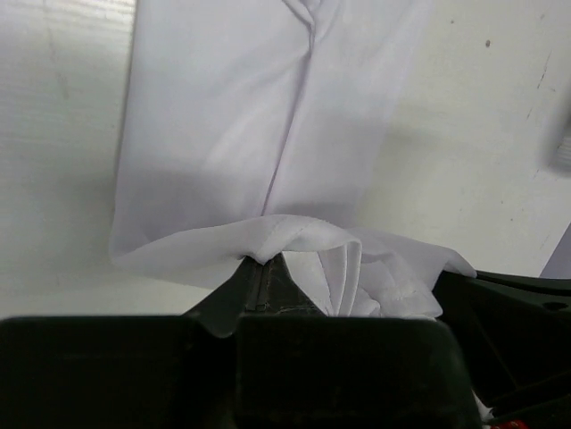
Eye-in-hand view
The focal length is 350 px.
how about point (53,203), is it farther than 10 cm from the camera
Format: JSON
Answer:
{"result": true}
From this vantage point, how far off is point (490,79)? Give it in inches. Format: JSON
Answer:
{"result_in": 13.2}
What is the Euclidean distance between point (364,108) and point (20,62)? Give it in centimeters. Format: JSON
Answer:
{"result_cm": 22.8}
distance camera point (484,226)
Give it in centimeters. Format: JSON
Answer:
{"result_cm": 45.6}
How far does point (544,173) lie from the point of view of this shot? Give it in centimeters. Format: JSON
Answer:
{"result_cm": 46.5}
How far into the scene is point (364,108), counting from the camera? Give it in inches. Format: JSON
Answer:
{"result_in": 11.2}
